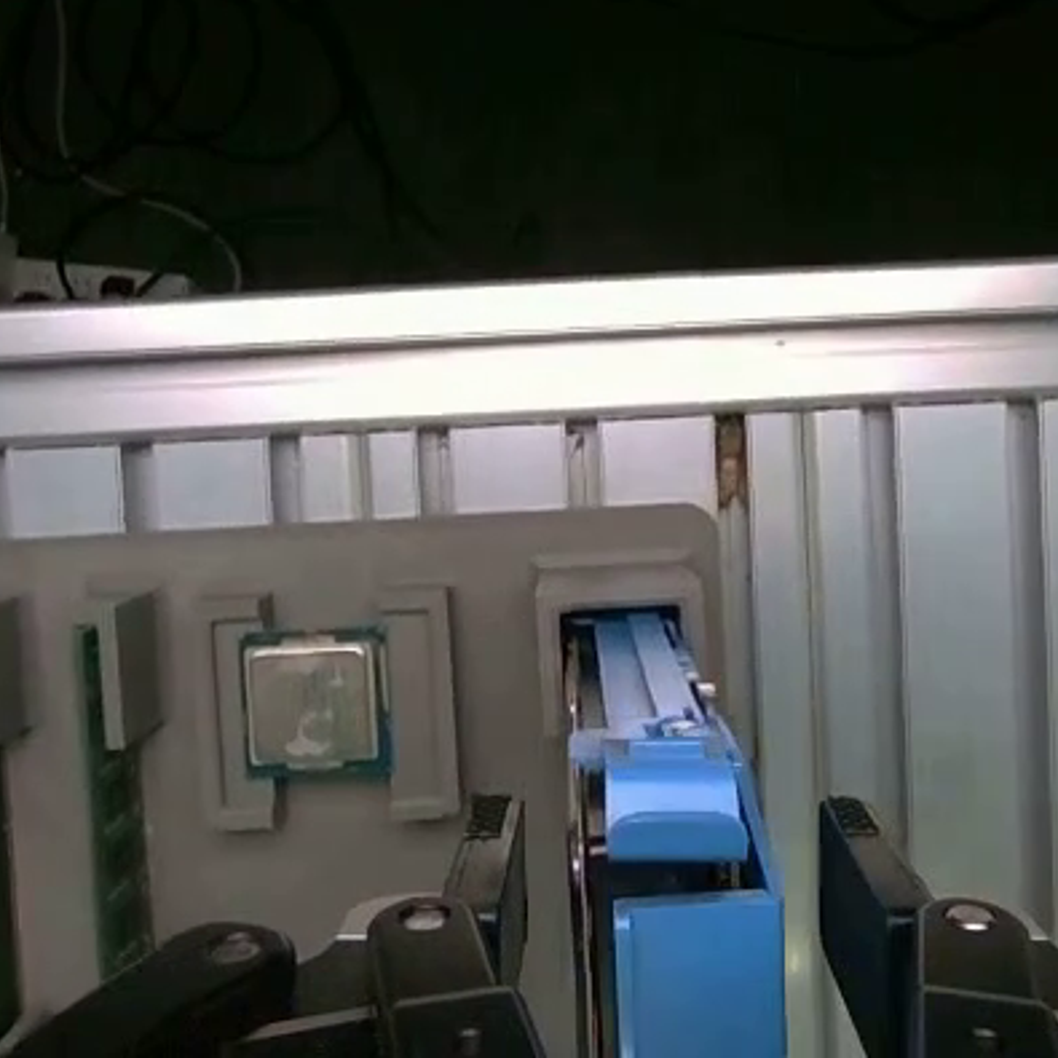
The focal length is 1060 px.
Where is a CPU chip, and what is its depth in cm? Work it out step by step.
Pixel: (317, 708)
Edges: (242, 707), (386, 699)
Size in pixels = √((386 − 242)² + (707 − 699)²) = 144 px
Physical size ≈ 3.6 cm
Distance = focal length × physical size / size in pixels = 1060 × 3.6 / 144 = 26.5 cm
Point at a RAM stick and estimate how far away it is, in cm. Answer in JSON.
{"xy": [105, 815], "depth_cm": 25.5}
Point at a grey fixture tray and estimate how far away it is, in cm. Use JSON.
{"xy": [483, 547], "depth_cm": 27.8}
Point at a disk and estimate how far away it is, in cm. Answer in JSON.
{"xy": [665, 764], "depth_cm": 14.2}
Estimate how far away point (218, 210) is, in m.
1.113
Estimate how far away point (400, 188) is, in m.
1.108
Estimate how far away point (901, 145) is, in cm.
111.0
